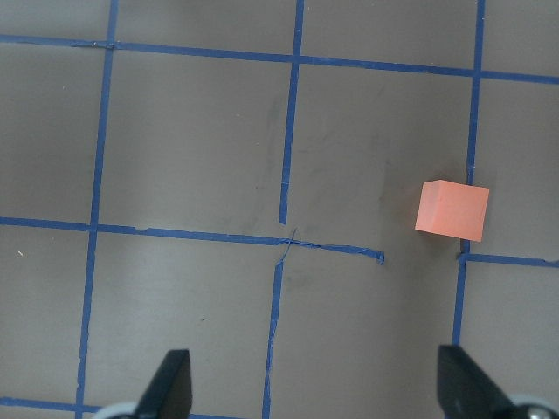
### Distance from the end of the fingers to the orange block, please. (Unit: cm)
about 35.9 cm

